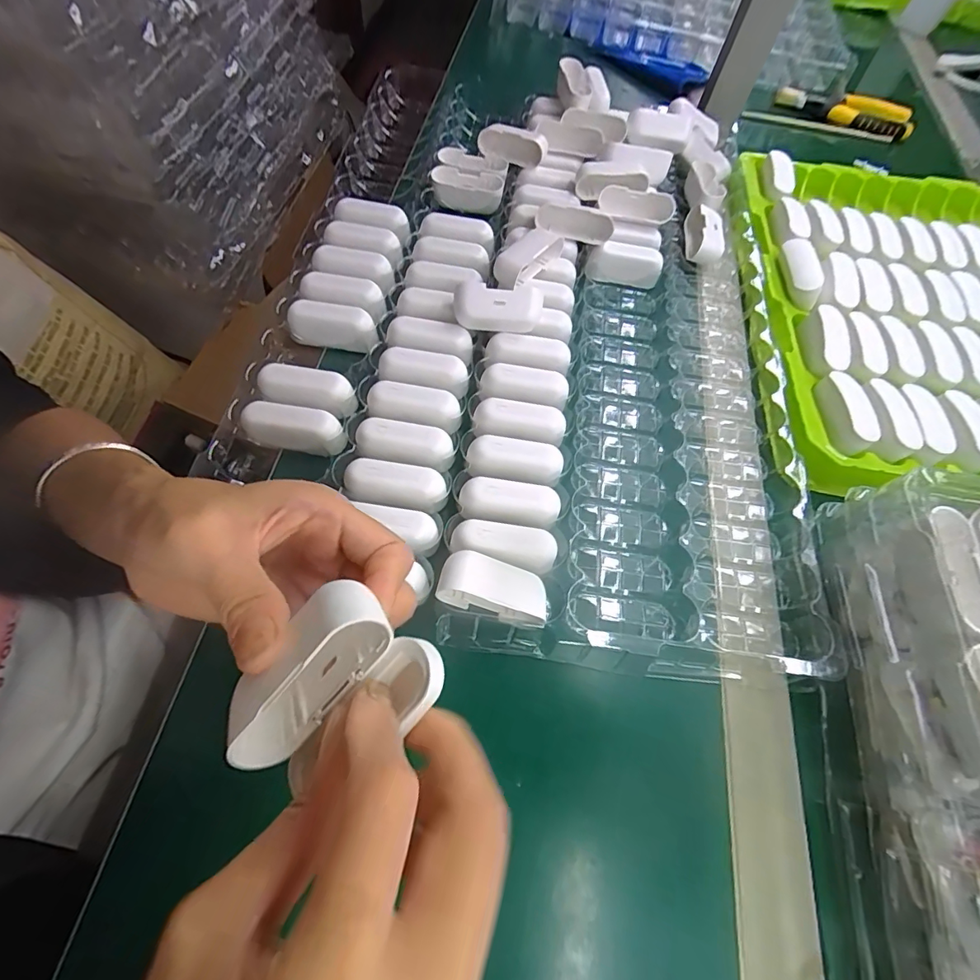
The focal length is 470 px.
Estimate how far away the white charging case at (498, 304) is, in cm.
34.2
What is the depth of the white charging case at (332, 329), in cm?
35.0
